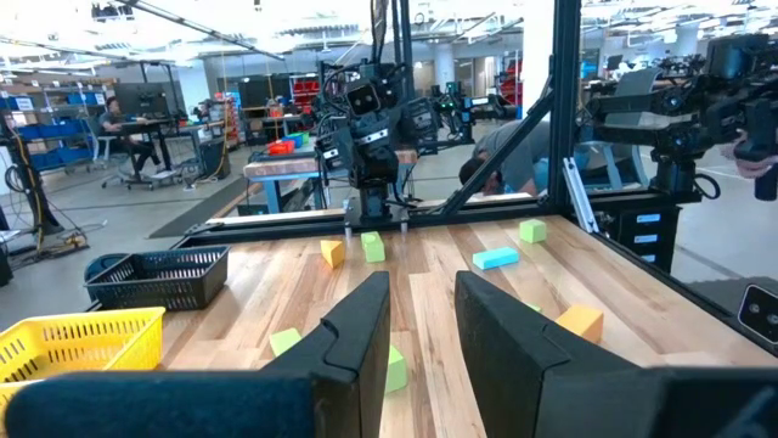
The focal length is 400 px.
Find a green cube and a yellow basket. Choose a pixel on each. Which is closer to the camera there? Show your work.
Green cube: pixel (398, 372), depth: about 35.1 cm
Yellow basket: pixel (95, 341), depth: about 42.0 cm
Comparison: 35.1 < 42.0
Answer: green cube
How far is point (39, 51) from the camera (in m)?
4.340
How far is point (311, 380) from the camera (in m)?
0.036
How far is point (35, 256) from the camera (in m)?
3.354
